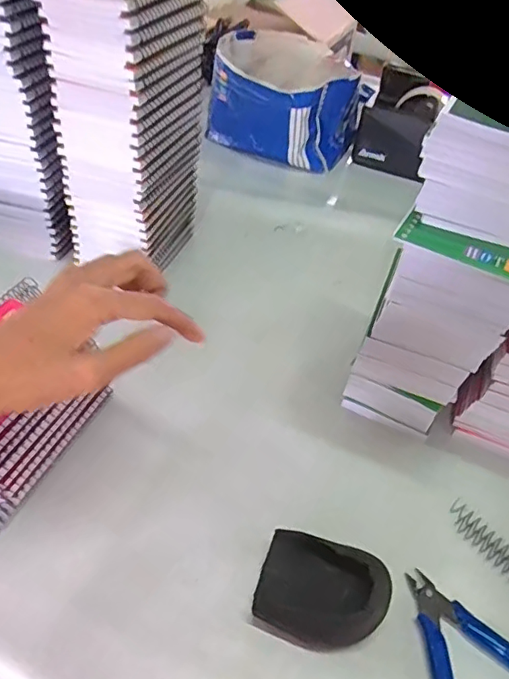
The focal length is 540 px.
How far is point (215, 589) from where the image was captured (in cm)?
36.8

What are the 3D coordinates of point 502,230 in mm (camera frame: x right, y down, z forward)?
(148, -65, 321)

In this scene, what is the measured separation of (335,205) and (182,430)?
409 millimetres

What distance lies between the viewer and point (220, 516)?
1.336 feet

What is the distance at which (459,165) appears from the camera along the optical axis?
307 millimetres

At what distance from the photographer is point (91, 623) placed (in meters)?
0.347

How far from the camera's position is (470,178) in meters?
0.310

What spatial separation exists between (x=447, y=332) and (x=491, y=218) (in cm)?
9.7

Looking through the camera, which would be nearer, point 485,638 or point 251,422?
point 485,638

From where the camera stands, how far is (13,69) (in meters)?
0.466

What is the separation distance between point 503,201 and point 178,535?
12.22 inches

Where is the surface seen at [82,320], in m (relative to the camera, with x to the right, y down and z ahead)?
(-0.101, -0.011, 0.316)

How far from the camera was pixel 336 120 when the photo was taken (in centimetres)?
77.2

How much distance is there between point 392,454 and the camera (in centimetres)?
46.3

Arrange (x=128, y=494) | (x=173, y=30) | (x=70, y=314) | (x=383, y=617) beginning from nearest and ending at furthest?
(x=70, y=314), (x=383, y=617), (x=128, y=494), (x=173, y=30)

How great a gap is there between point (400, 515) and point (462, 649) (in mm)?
96

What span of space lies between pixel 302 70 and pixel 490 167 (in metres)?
0.672

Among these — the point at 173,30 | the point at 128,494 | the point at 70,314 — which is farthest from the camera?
the point at 173,30

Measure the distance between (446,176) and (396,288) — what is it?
0.294 ft

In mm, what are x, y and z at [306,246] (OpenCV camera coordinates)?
(64, -115, 664)

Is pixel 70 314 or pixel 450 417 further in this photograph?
pixel 450 417

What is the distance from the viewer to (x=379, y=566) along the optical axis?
0.372 metres
